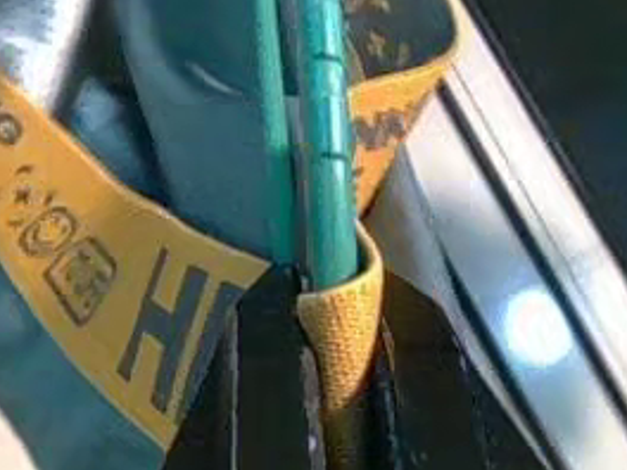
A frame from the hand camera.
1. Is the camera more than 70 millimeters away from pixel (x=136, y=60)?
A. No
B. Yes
B
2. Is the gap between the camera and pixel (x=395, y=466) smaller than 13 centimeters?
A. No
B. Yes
B
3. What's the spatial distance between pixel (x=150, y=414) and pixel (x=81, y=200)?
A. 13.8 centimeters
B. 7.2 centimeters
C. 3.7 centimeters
C
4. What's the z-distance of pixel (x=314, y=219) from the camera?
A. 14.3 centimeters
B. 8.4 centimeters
B
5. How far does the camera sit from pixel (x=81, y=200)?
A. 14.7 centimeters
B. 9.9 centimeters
A
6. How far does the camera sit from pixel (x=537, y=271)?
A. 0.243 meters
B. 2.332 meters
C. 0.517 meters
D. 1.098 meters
D
